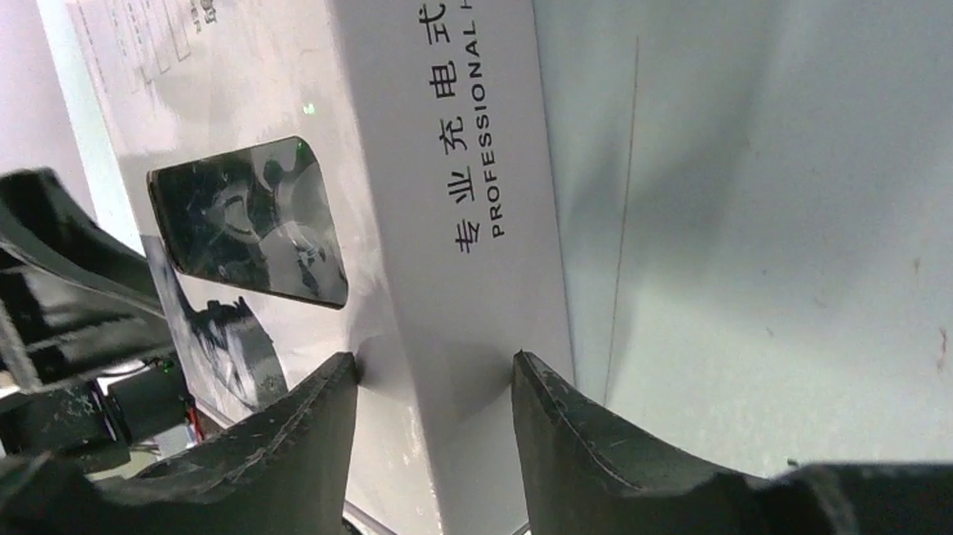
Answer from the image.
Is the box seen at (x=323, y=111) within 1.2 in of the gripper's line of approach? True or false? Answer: False.
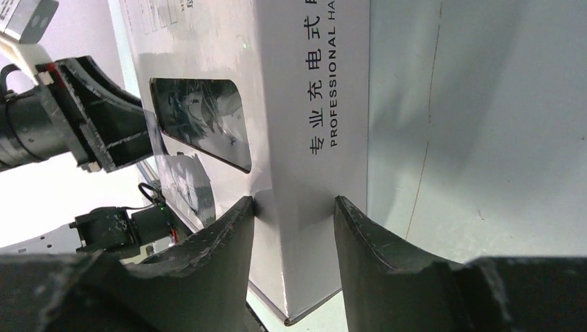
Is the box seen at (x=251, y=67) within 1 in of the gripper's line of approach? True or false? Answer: False.
